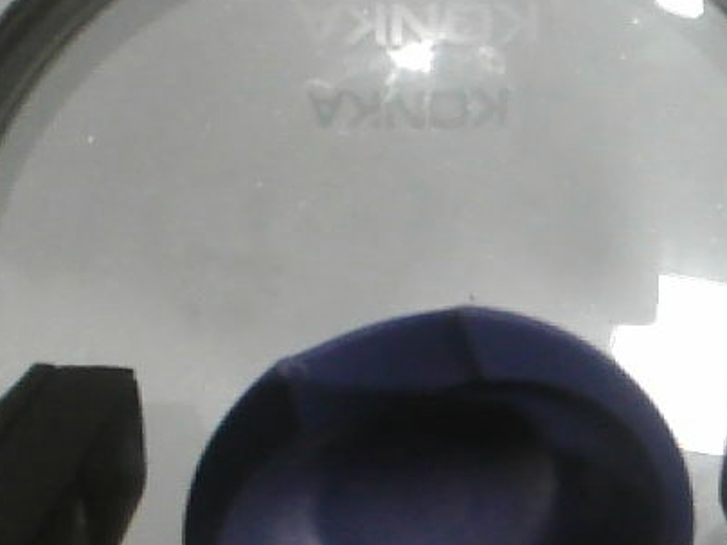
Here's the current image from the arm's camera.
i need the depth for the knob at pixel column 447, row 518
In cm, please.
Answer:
The knob at pixel column 447, row 518 sits about 11.6 centimeters away.
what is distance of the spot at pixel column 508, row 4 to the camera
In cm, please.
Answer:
The camera is 14.5 centimeters from the spot at pixel column 508, row 4.
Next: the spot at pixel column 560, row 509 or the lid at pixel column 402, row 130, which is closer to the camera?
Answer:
The closer one is the spot at pixel column 560, row 509.
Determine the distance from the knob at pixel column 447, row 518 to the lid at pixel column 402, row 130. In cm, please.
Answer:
6.7 centimeters or so.
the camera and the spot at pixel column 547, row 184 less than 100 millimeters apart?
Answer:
nope
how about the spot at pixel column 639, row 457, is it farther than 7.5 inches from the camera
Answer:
nope
